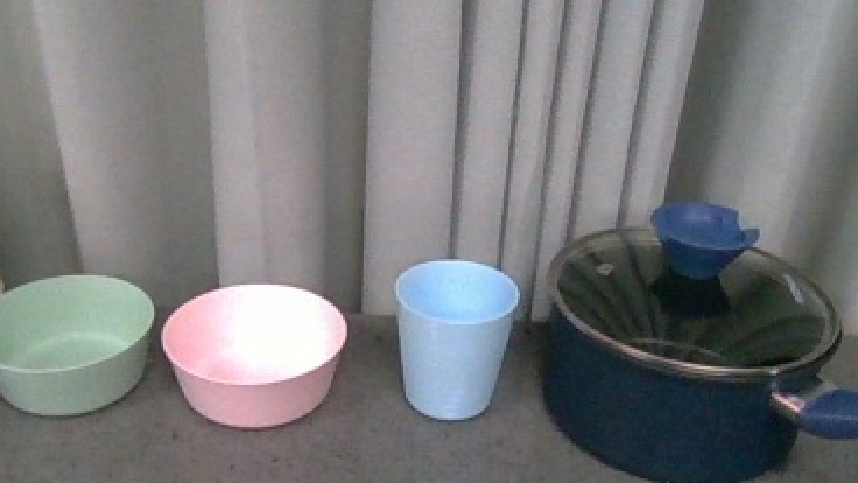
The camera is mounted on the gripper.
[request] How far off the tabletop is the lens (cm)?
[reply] about 36.2 centimetres
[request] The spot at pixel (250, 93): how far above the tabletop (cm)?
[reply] about 17.5 centimetres
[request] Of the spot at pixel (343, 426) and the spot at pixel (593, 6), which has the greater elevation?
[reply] the spot at pixel (593, 6)
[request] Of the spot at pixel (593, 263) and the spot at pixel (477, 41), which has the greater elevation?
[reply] the spot at pixel (477, 41)
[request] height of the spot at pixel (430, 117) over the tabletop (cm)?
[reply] about 16.0 centimetres
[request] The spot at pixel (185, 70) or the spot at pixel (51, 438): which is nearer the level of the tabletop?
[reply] the spot at pixel (51, 438)
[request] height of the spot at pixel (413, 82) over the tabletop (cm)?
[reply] about 18.3 centimetres
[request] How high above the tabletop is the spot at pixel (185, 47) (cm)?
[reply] about 19.2 centimetres
